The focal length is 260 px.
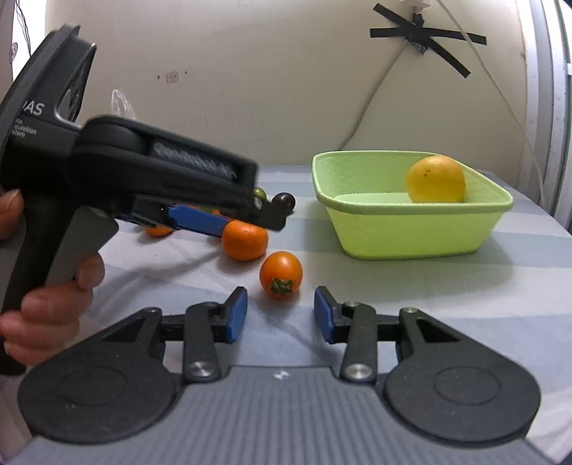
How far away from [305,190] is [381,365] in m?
0.27

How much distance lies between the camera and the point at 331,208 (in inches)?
7.39

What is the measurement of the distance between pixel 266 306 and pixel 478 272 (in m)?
0.18

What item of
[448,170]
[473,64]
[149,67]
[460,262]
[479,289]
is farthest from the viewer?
[149,67]

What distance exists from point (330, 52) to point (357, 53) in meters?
0.05

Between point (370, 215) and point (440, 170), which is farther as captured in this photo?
point (440, 170)

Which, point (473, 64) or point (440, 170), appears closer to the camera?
point (440, 170)

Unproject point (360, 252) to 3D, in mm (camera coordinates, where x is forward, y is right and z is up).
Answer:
(205, 65, -19)

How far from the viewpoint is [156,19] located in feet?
1.38

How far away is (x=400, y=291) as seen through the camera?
0.576 feet

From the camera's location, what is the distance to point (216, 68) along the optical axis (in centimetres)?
46.4

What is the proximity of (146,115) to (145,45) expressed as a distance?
18.1cm

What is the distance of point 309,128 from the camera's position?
0.49 metres

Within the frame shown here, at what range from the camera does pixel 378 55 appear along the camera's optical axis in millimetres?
380

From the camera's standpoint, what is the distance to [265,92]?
1.545 ft

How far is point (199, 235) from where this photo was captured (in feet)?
0.91

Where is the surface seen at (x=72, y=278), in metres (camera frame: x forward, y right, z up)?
(0.105, -0.107, -0.026)

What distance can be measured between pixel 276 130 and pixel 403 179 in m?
0.29

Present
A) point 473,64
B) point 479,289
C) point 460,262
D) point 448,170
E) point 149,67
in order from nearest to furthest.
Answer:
point 479,289
point 460,262
point 448,170
point 473,64
point 149,67

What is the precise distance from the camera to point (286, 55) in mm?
423

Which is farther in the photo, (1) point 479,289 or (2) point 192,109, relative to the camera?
(2) point 192,109

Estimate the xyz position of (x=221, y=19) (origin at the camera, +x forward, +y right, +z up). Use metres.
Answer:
(0.405, -0.115, 0.421)

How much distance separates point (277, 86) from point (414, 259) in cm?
41.1
